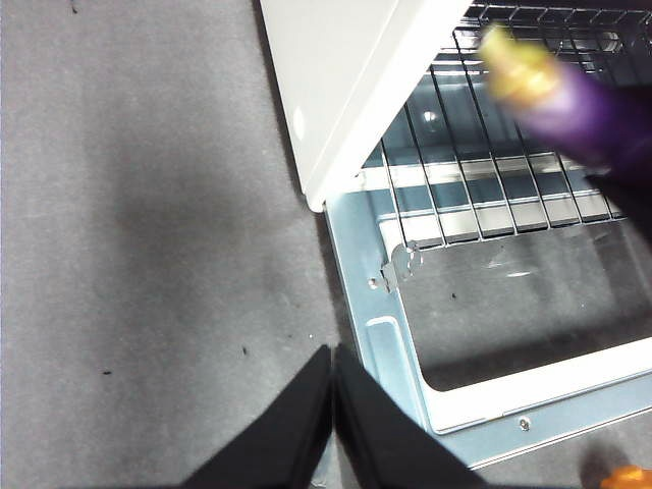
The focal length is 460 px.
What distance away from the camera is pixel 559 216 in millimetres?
361

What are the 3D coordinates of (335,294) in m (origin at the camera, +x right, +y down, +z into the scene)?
(0.001, 0.033, 0.303)

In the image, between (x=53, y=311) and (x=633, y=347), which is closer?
(x=53, y=311)

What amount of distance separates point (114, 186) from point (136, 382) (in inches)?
4.72

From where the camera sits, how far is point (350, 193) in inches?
11.29

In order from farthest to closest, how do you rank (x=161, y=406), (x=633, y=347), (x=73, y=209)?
(x=633, y=347)
(x=73, y=209)
(x=161, y=406)

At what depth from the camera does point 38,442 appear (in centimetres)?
23.5

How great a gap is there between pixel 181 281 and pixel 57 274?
2.64 inches

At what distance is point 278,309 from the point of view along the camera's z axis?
0.29 m

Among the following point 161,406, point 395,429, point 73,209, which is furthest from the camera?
point 73,209

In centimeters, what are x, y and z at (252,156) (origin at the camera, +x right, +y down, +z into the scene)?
(-5.7, -6.2, 32.1)

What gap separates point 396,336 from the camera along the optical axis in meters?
0.26

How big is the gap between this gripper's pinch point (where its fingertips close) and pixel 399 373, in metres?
0.14

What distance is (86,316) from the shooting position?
10.26 inches

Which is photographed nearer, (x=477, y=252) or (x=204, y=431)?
(x=204, y=431)

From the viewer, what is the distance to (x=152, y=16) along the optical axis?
13.32 inches

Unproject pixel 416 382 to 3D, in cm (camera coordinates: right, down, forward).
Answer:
(4.5, 7.6, 25.5)

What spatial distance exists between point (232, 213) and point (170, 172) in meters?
0.05

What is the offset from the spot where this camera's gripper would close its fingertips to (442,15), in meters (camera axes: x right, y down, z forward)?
(0.033, -0.102, 0.023)

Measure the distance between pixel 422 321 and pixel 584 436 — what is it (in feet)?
0.45

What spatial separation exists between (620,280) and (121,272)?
365 mm

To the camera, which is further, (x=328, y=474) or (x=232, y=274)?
(x=232, y=274)

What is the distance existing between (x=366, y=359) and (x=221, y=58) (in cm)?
24.1

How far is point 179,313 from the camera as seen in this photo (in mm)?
274

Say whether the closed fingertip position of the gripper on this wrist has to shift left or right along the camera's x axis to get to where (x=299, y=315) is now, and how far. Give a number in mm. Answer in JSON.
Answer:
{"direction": "left", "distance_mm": 23}

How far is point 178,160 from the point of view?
0.31 metres

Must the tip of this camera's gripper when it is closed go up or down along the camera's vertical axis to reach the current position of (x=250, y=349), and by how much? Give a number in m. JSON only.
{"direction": "down", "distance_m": 0.033}
